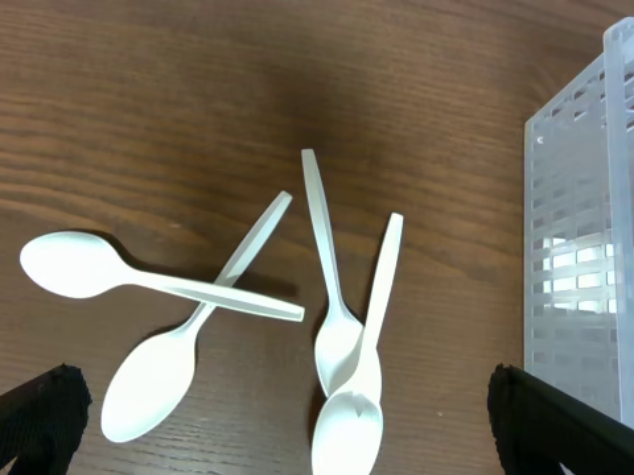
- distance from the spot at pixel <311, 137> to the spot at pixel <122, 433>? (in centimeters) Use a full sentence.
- The actual distance between the spot at pixel <311, 137> and the spot at pixel <122, 433> is close to 20.4 cm.
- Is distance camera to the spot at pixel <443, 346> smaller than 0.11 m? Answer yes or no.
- No
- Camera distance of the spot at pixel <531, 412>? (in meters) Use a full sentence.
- The distance from the camera to the spot at pixel <531, 412> is 0.082 m.
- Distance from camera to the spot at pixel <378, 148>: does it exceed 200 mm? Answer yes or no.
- Yes
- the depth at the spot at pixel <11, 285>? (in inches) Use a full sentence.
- From the lens, the spot at pixel <11, 285> is about 9.1 in away.
